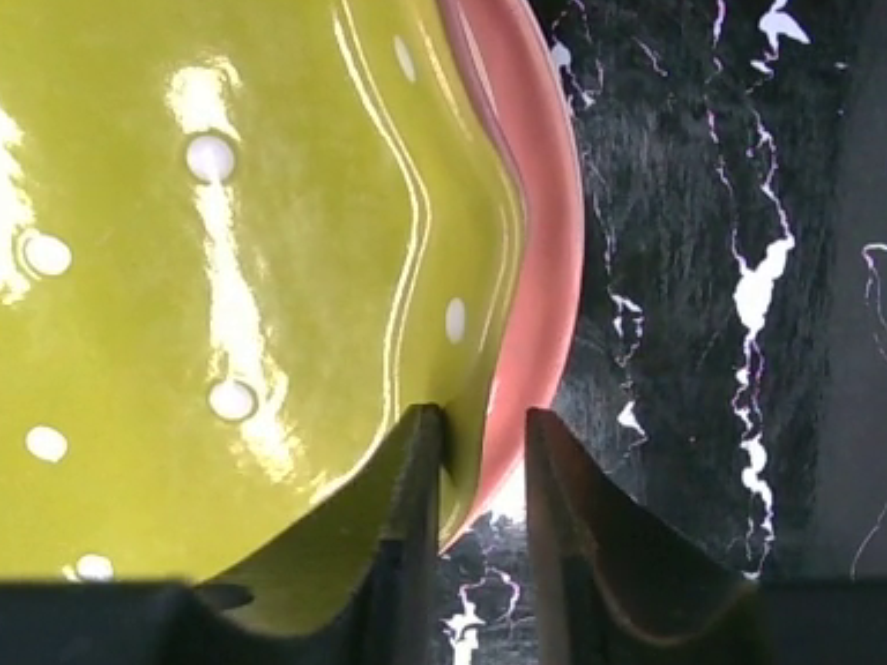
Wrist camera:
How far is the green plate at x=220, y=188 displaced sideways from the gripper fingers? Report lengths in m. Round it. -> Left: 0.04 metres
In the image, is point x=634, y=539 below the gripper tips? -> Yes
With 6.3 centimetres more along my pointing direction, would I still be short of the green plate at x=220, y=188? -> No
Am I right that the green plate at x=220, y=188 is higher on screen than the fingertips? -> Yes
